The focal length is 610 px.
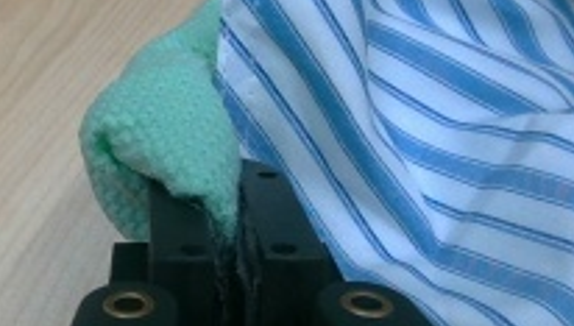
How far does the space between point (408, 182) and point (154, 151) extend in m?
0.05

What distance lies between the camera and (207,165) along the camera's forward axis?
8.7cm

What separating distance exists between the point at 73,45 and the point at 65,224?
0.07 metres

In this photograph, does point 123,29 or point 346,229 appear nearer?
point 346,229

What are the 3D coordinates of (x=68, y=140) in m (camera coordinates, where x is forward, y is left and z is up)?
(0.182, 0.069, 0.007)

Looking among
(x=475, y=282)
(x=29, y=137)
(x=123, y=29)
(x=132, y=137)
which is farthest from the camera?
(x=123, y=29)

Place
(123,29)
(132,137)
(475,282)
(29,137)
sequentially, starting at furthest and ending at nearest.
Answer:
(123,29) → (29,137) → (475,282) → (132,137)

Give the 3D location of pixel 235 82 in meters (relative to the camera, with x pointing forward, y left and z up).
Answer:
(0.102, 0.009, 0.013)

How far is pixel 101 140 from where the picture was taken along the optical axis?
0.09 meters

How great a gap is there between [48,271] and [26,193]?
2.7 centimetres

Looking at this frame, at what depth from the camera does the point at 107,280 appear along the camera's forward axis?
161 millimetres

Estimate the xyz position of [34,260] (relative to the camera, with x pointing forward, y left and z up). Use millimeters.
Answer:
(162, 72, -28)

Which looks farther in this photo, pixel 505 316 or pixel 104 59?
pixel 104 59

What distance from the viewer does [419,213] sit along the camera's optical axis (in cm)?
11.3

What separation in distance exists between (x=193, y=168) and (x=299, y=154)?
0.03m

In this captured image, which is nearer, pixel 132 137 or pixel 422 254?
pixel 132 137

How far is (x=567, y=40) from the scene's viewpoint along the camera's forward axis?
0.506 ft

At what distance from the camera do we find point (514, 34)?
5.91 inches

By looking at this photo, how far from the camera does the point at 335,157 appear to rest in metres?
0.11

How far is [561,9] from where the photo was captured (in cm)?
14.8

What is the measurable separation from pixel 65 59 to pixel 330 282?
154mm

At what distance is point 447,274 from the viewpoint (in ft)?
0.35

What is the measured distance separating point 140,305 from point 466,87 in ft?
0.30
